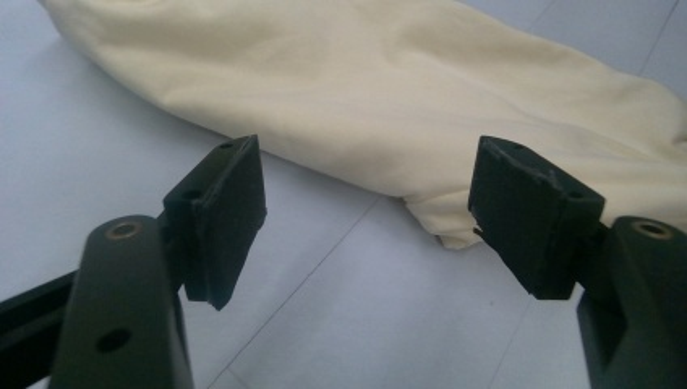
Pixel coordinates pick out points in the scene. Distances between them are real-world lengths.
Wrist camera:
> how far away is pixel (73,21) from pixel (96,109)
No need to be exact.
approx. 4 centimetres
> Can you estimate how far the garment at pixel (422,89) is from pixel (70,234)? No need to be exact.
approx. 19 centimetres
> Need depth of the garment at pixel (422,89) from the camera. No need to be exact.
approx. 21 centimetres
